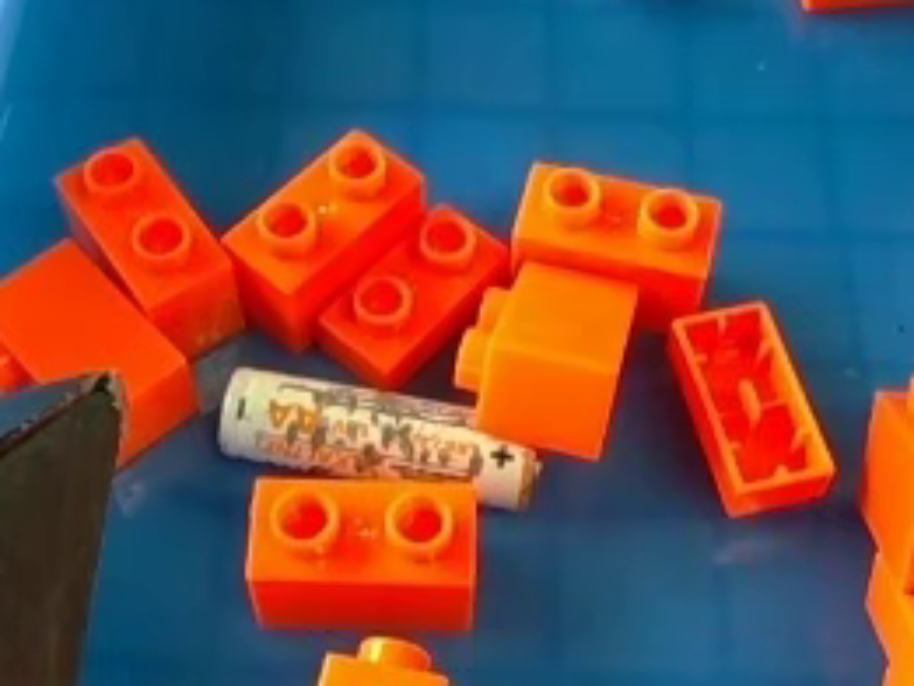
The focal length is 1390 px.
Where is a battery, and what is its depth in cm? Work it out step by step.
Position in the image: (302, 421)
Edge pixels: (221, 408), (538, 467)
Apparent span = √((538 - 221)² + (467 - 408)²) = 322 px
Actual span ≈ 4.5 cm
Distance from the camera = focal length × actual span / apparent span = 1390 × 4.5 / 322 = 19.4 cm
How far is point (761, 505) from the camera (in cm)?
19.2
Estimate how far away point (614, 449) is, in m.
0.203
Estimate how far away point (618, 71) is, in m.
0.241
